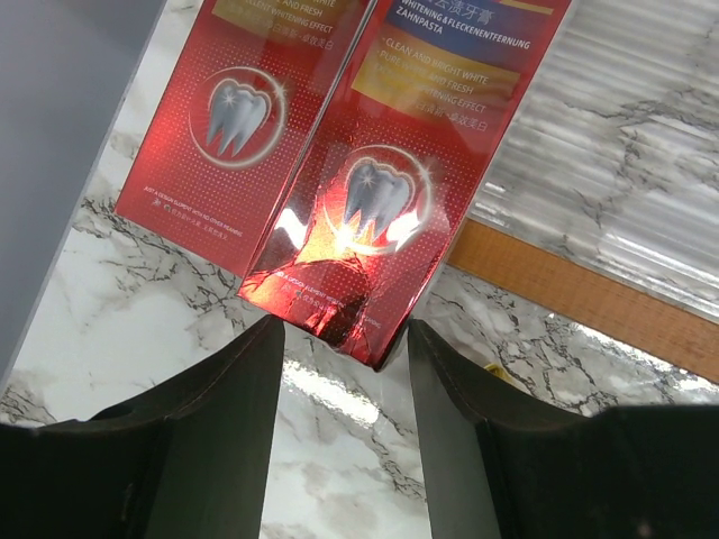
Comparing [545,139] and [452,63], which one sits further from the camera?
[545,139]

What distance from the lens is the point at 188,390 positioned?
8.7 cm

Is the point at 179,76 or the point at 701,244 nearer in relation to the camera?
the point at 179,76

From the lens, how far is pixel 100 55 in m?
0.23

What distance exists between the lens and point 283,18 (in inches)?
5.71

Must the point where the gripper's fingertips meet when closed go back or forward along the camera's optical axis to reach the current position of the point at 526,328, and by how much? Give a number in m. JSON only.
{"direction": "forward", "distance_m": 0.043}

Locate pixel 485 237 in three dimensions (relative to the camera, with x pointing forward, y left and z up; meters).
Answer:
(0.171, -0.048, 0.015)

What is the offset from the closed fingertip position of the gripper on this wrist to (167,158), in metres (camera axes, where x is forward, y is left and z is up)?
(0.002, 0.061, 0.059)

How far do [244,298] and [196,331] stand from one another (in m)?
0.09

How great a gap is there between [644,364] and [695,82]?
0.386ft

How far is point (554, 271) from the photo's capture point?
16.7 centimetres

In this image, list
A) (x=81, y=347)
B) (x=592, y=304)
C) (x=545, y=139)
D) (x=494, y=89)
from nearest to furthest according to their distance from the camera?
(x=494, y=89) → (x=592, y=304) → (x=545, y=139) → (x=81, y=347)

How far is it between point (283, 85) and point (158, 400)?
10.7 centimetres

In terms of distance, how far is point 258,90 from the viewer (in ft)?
0.48

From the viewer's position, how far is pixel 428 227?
0.13m

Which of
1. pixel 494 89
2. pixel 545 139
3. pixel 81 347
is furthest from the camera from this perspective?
pixel 81 347

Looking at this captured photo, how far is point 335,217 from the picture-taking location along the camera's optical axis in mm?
139

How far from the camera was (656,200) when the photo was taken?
7.12 inches

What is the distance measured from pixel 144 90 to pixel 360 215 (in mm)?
160

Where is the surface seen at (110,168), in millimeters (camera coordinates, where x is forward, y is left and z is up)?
(228, 132, 55)

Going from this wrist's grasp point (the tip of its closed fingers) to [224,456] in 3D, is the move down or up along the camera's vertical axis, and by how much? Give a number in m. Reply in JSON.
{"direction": "down", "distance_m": 0.017}

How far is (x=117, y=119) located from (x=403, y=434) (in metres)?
0.21

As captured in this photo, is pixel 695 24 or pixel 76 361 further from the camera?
pixel 76 361

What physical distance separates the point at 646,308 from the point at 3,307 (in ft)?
1.03

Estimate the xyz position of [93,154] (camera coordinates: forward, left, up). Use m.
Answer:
(0.233, 0.144, 0.064)

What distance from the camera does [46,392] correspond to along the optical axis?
0.24m

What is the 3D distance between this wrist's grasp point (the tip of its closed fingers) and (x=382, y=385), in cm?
6.6
